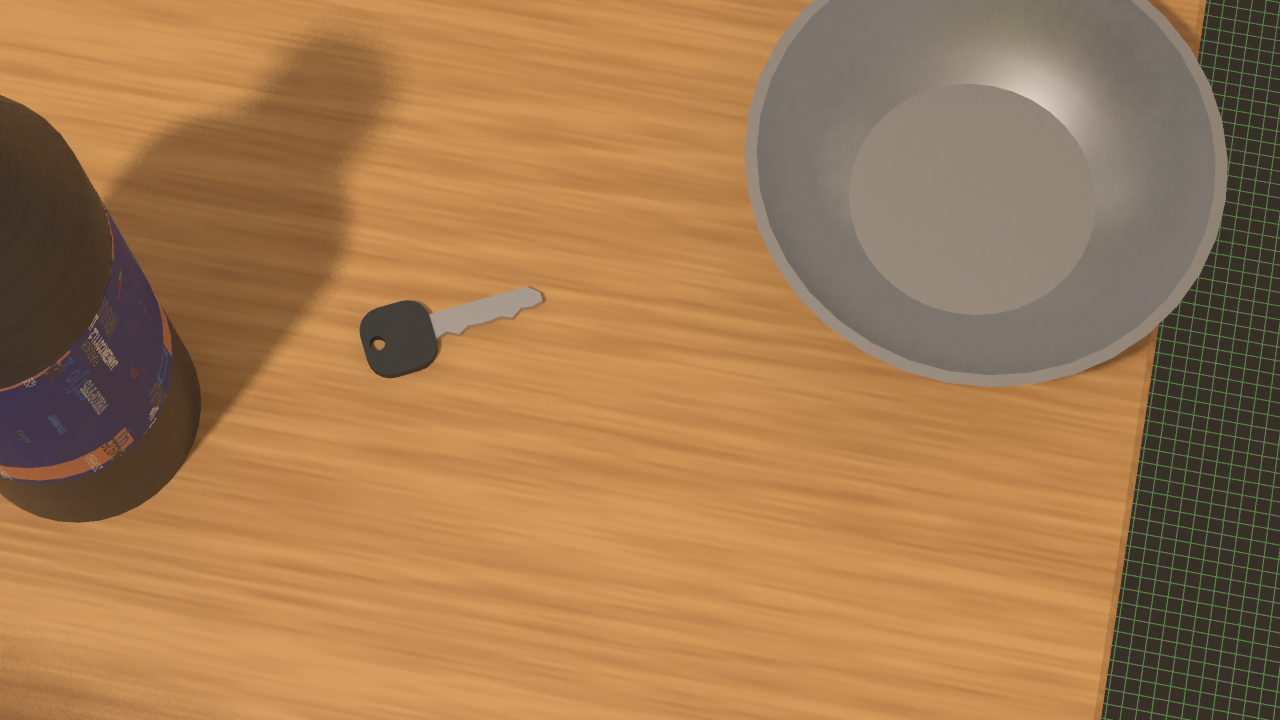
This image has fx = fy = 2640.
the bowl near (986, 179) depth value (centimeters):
68.8
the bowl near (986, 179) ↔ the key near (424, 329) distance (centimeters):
15.1
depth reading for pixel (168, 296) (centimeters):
68.5
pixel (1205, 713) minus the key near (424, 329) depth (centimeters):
82.5
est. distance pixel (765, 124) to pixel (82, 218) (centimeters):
19.3
